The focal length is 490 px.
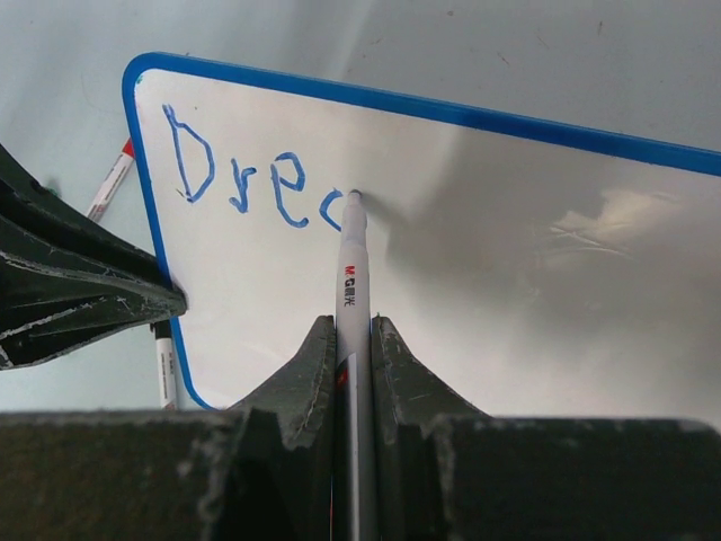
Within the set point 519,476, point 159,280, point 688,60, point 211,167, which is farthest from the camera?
point 688,60

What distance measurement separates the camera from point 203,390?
289mm

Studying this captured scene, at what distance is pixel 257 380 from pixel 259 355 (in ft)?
0.068

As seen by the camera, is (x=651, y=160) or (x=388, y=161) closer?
(x=651, y=160)

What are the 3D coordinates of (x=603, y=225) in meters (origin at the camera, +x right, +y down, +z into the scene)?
(0.079, -0.014, 0.157)

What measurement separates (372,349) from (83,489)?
90 mm

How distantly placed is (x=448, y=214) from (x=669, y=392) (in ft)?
0.354

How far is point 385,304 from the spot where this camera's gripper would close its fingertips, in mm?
57

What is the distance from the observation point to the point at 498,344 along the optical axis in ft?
0.646

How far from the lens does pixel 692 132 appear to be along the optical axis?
30.7 cm

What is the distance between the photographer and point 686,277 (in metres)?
0.157

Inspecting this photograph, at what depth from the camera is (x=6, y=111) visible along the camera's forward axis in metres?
0.438

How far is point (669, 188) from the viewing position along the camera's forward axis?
0.476 ft

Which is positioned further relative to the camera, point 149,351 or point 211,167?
point 149,351

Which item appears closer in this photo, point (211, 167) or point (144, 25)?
point (211, 167)

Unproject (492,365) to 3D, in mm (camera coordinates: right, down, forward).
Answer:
(56, 40, 204)

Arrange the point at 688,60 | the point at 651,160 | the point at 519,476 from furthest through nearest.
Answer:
the point at 688,60 > the point at 651,160 > the point at 519,476

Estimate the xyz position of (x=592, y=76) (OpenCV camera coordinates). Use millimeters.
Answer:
(158, -133, 330)

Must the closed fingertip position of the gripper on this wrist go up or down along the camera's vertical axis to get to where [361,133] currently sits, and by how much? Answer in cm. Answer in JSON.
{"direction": "up", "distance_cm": 6.6}

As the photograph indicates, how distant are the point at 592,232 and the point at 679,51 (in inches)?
9.81

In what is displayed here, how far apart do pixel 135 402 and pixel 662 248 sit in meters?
0.329

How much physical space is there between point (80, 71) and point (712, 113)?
1.636 feet

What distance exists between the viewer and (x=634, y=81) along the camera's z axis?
32.2 centimetres

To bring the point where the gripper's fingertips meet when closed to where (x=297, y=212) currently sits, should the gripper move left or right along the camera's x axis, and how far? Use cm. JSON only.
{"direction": "left", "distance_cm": 2.4}

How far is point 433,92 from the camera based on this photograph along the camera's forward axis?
0.353m

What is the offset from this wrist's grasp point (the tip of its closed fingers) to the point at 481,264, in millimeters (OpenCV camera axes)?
(46, -20, 31)

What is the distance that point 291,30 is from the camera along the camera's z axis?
0.395 meters
